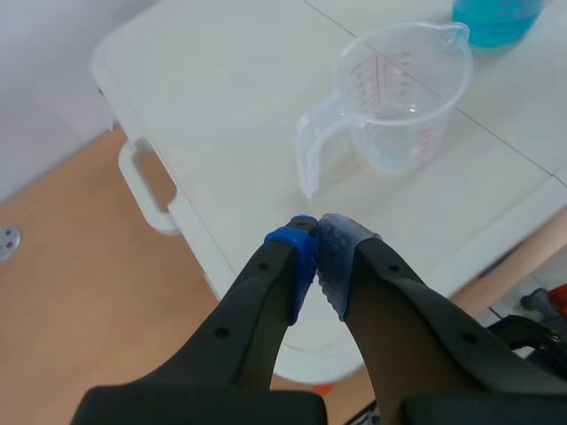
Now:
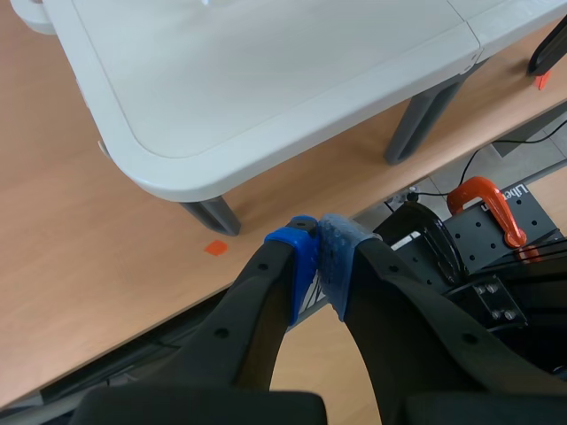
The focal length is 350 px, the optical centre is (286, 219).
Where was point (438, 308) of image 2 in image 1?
on the gripper
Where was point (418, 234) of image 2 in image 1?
[533, 349]
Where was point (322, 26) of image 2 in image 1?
[417, 201]
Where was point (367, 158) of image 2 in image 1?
hidden
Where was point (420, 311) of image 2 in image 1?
on the gripper
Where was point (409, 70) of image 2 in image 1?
[511, 231]
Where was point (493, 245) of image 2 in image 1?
out of view
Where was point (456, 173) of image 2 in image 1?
hidden
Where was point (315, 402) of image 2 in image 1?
on the gripper
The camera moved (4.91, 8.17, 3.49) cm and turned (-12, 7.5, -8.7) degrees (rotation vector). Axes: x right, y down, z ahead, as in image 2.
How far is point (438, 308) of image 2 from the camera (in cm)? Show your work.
In image 1: it moves with the camera, so can't triangulate
Estimated depth ≈ 7.5 cm
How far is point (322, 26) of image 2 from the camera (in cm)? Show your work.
In image 1: (417, 201)
Lens distortion: small
Without the rotation = (417, 201) rotated by (12, -7.5, 8.7) degrees = (376, 145)
Parallax in y = 145 − 26 = 119 px
Pixels from centre = 145 − 219 = -74 px
Depth = (focal length × move down − pixels from centre × move ahead) ÷ parallax = (350 × 8.17 − (-74) × 3.49) ÷ 119 = (2859.5 − (-258.26)) ÷ 119 = 3117.76 ÷ 119 = 26.2 cm
